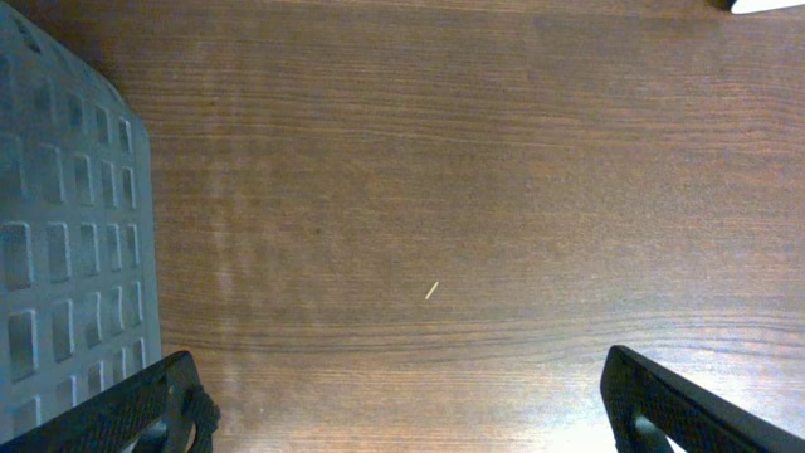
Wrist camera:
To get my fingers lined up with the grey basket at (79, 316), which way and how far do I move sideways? Left: 17.4 centimetres.
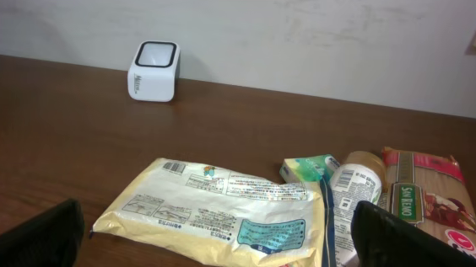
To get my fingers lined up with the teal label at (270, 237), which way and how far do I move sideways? Right: 4.7 centimetres.
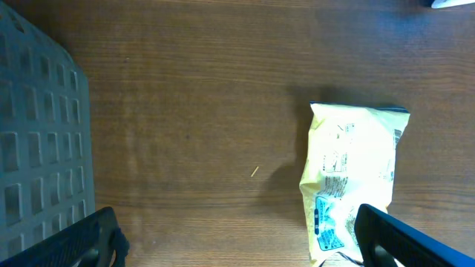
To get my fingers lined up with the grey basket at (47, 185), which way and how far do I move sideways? Left: 17.4 centimetres.
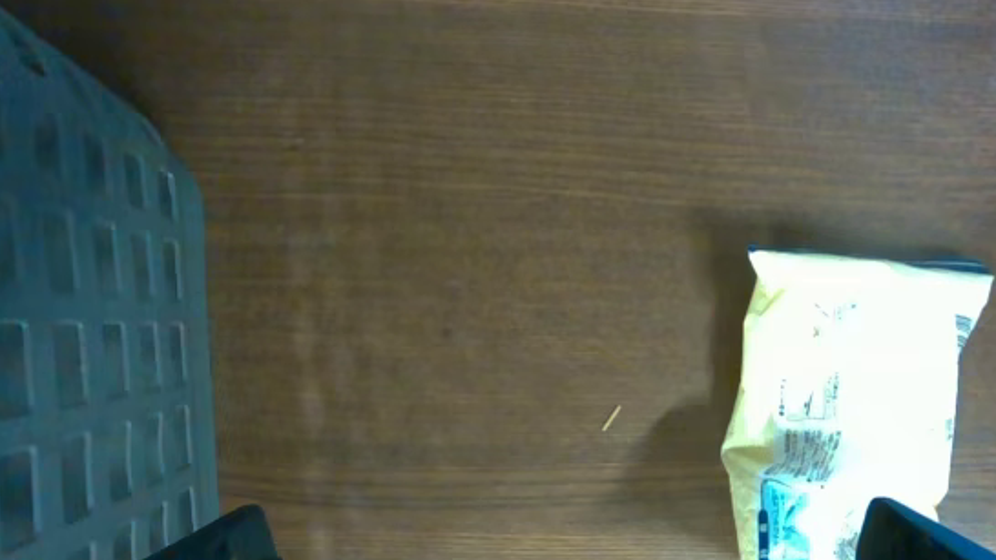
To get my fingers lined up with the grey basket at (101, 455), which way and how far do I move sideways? Left: 17.4 centimetres.
